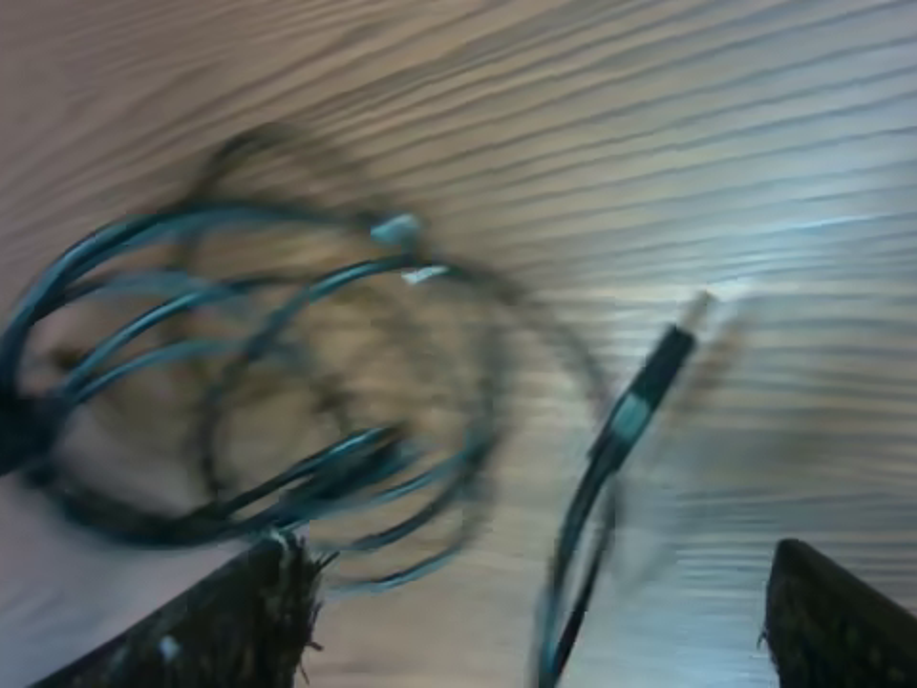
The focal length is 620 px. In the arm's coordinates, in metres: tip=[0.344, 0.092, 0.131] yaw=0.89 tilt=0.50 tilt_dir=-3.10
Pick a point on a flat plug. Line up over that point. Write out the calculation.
Flat plug: at (654, 375)
Where the gripper would land: (679, 417)
Offset right in the image ≈ -0.009 m
Offset up in the image ≈ 0.014 m
Image right, in the arm's axes = (cos(yaw), sin(yaw)) = (cos(0.89), sin(0.89)) = (0.629, 0.777)
Image up, in the arm's axes = (-sin(yaw), cos(yaw)) = (-0.777, 0.629)
Move = offset right × image right + offset up × image up = -0.009 × (0.629, 0.777) + 0.014 × (-0.777, 0.629) = (-0.017, 0.002) m
Goal = tip + move = (0.344, 0.092) + (-0.017, 0.002) = (0.327, 0.094) m
Length of the move = √((-0.017)² + 0.002²) = 0.017 m
Lined up already (within 0.02 m)? 0.017 < 0.02, so yes
